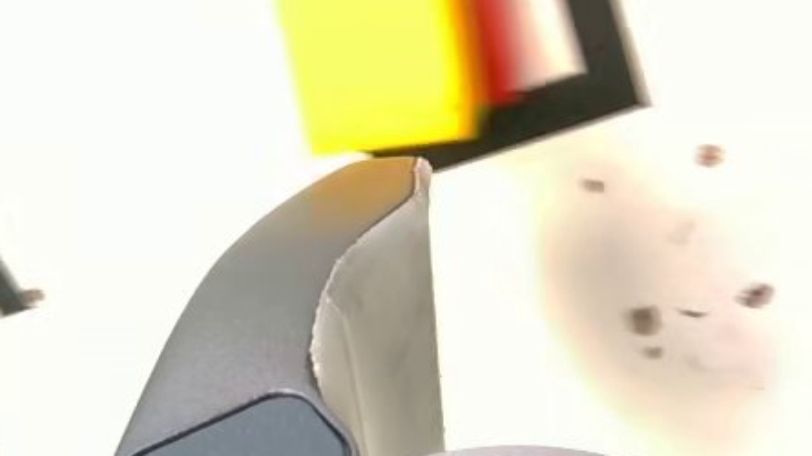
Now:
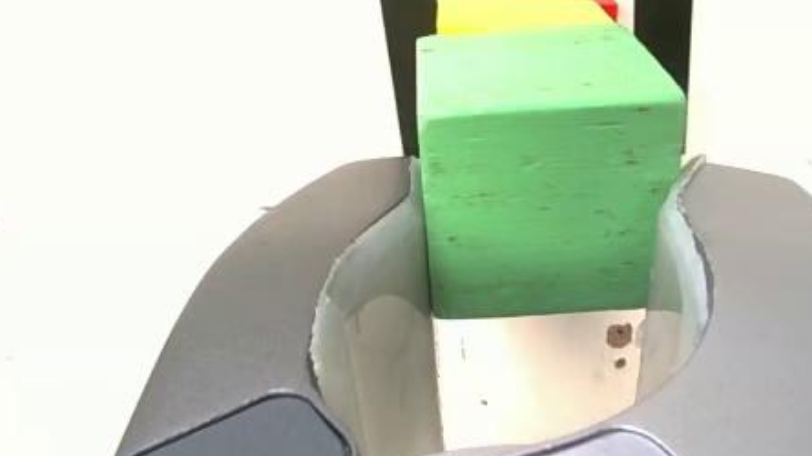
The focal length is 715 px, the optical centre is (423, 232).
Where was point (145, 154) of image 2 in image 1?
[149, 207]
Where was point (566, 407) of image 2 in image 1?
[609, 410]
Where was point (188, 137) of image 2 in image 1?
[181, 184]
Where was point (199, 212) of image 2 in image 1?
[205, 254]
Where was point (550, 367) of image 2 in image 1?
[577, 366]
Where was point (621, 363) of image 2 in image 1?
[654, 351]
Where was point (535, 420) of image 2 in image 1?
[579, 429]
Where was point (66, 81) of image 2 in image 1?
[76, 153]
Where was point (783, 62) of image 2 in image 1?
out of view
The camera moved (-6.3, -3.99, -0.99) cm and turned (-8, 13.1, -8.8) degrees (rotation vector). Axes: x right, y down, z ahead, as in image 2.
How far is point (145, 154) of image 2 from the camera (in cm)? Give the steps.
Same point in image 1: (149, 207)
Lens distortion: small
Corrected for the turn = (149, 207) rotated by (8, -13.1, 8.8) degrees = (-52, 34)
Parallax in x = -52 − 145 = -197 px
Pixels from centre = -52 − 423 = -475 px
Depth = (focal length × move right − pixels from centre × move ahead) ÷ parallax = (715 × (-6.3) − (-475) × (-0.99)) ÷ (-197) = (-4504.5 − 470.25) ÷ (-197) = -4974.75 ÷ (-197) = 25.3 cm
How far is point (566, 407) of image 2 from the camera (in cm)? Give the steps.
Same point in image 1: (609, 410)
Lens distortion: small
Corrected for the turn = (609, 410) rotated by (8, -13.1, 8.8) degrees = (419, 316)
Parallax in x = 419 − 566 = -147 px
Pixels from centre = 419 − 423 = -4 px
Depth = (focal length × move right − pixels from centre × move ahead) ÷ parallax = (715 × (-6.3) − (-4) × (-0.99)) ÷ (-147) = (-4504.5 − 3.96) ÷ (-147) = -4508.46 ÷ (-147) = 30.7 cm
